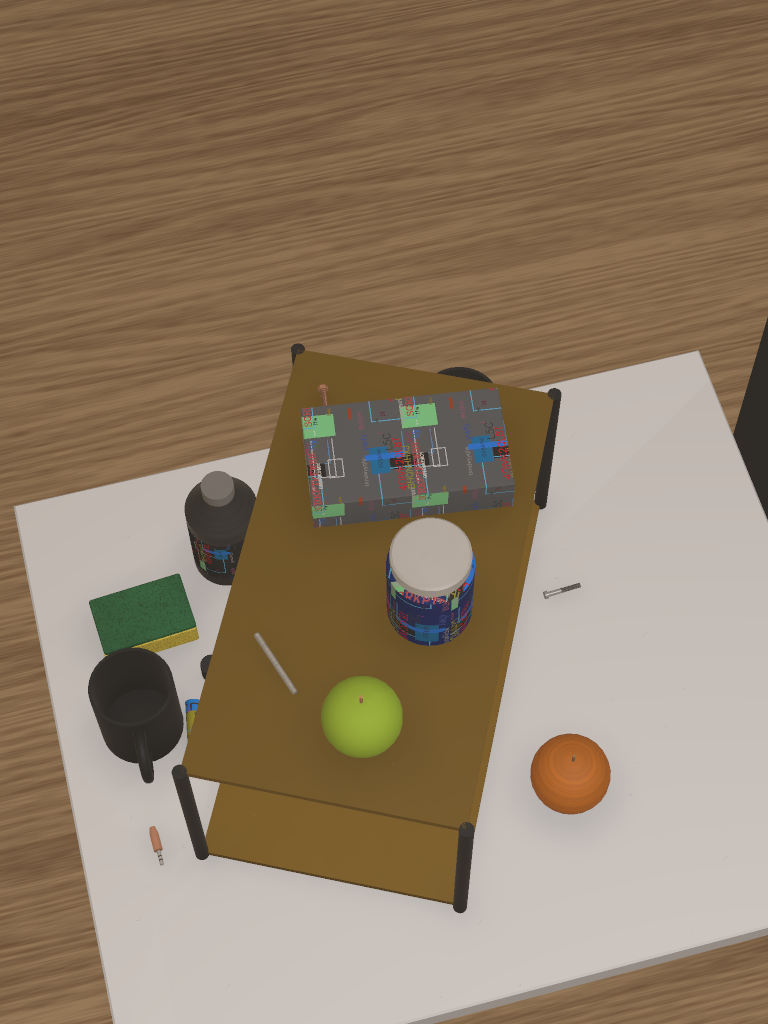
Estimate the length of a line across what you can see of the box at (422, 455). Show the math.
Actual size ≈ 17.1 cm
Endpoints: (307, 468), (507, 446)
Apparent size = √((507 - 307)² + (468 - 446)²) = 201 px
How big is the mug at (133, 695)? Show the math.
Actual size ≈ 11.1 cm
Endpoints: (117, 650), (157, 759)
Apparent size = √((157 - 117)² + (759 - 650)²) = 116 px
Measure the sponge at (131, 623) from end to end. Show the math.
Actual size ≈ 8.9 cm
Endpoints: (98, 634), (189, 605)
Apparent size = √((189 - 98)² + (634 - 605)²) = 96 px
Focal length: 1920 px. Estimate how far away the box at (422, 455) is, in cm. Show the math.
Depth = focal length · actual size / apparent size = 1920 · 17.1 / 201 = 163.3 cm
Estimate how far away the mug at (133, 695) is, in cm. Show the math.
Depth = focal length · actual size / apparent size = 1920 · 11.1 / 116 = 183.7 cm
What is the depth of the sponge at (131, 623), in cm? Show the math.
Depth = focal length · actual size / apparent size = 1920 · 8.9 / 96 = 178.0 cm
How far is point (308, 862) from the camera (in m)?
1.707
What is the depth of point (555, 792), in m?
1.688
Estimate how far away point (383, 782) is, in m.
1.535
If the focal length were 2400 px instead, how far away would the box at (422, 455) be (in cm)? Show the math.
Depth = focal length · actual size / apparent size = 2400 · 17.1 / 201 = 204.2 cm
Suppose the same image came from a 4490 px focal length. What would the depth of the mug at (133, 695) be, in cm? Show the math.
Depth = focal length · actual size / apparent size = 4490 · 11.1 / 116 = 429.6 cm
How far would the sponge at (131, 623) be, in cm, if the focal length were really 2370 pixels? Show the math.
Depth = focal length · actual size / apparent size = 2370 · 8.9 / 96 = 219.7 cm
